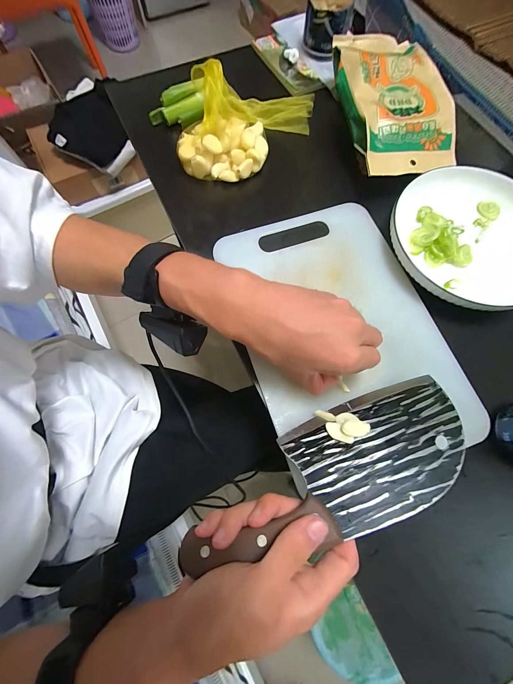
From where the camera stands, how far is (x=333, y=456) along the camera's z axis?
220mm

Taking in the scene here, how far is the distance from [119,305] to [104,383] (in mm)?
745

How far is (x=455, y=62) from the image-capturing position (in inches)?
36.35

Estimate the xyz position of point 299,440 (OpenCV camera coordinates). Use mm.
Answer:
(38, 88, 235)

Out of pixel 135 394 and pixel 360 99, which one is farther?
pixel 135 394

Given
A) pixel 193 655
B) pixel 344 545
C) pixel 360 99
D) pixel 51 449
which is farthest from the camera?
pixel 51 449

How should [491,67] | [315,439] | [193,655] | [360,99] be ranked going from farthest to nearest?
[491,67], [360,99], [315,439], [193,655]

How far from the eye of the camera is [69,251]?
0.229m

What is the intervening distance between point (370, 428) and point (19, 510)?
35.1cm

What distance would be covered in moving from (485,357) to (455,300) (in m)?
0.070

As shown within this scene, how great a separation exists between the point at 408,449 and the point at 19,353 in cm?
41.9

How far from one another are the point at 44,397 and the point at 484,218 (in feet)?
2.060

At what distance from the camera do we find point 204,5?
5.281 ft

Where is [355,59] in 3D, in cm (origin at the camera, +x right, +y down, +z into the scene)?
(12.6, -36.1, 33.9)

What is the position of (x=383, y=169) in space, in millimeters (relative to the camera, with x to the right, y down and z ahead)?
(151, -204, 314)

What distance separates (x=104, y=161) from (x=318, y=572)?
1.045 m

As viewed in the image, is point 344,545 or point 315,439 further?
point 315,439

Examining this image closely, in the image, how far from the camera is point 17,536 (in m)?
0.258

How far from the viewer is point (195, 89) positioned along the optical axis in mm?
361

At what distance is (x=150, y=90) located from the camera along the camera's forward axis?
1.376 feet

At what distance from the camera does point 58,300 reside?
59.4cm

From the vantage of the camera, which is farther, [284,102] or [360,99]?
[284,102]

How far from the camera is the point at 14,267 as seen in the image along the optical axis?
0.776 ft
